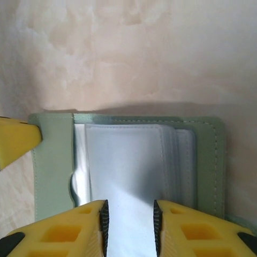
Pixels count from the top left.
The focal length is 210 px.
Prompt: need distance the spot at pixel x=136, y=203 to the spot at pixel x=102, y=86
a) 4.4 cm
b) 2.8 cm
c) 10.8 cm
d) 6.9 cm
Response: d)

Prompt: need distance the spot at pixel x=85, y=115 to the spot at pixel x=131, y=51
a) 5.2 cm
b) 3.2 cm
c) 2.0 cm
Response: a)

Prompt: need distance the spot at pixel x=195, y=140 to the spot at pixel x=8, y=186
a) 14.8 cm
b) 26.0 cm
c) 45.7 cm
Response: b)

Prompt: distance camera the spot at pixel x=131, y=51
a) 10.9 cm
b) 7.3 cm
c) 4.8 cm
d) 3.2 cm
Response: a)

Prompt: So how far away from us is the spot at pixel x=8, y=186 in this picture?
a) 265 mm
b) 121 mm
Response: a)

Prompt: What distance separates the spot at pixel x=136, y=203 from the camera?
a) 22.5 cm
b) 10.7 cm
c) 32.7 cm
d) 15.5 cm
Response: b)

